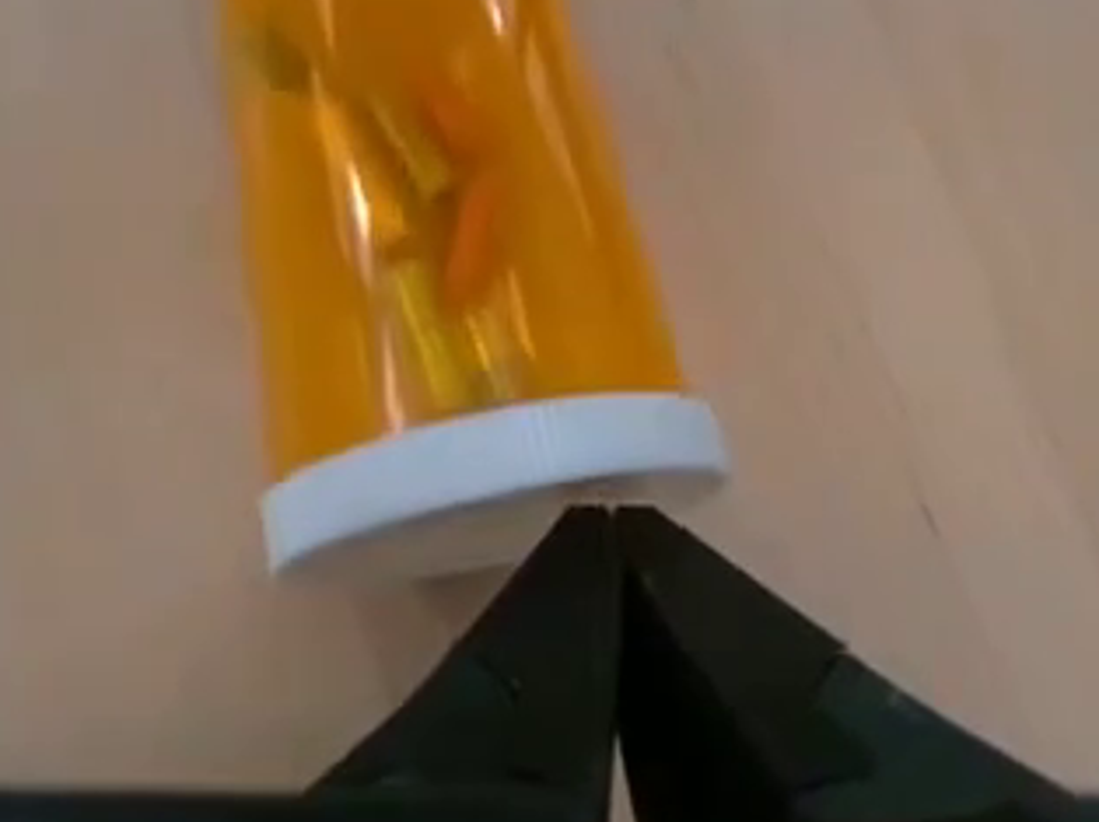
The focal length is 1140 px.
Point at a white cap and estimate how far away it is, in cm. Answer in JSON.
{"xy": [432, 505], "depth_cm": 9.9}
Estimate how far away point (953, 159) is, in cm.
16.0
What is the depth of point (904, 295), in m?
0.153
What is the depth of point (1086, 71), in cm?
16.9
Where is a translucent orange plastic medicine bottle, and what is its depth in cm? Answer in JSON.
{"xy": [481, 400], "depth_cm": 10.3}
